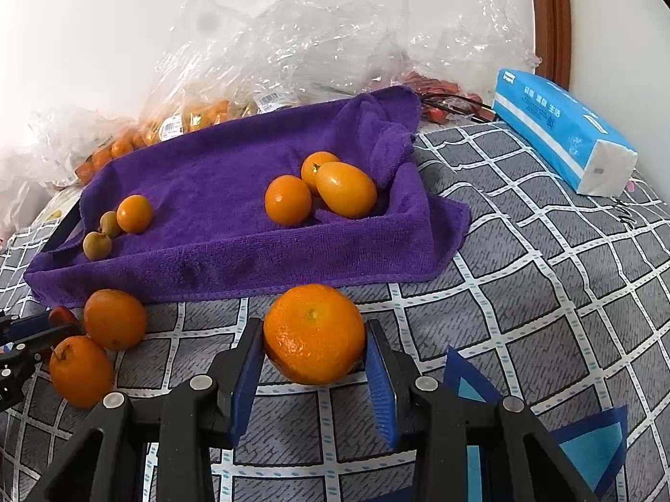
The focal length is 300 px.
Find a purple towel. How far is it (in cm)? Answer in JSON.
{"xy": [212, 244], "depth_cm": 15.0}
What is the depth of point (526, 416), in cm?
5.6
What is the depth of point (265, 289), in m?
0.164
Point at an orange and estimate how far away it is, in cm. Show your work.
Pixel: (312, 327)
Edges: (263, 334), (364, 334)
Size in pixels = 364 - 263 = 101 px
Actual size: about 3.8 cm
Distance = focal length * actual size / size in pixels = 300 * 3.8 / 101 = 11.3 cm
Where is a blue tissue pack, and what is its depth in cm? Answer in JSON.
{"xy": [524, 104], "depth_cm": 20.8}
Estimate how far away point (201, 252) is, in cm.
15.0
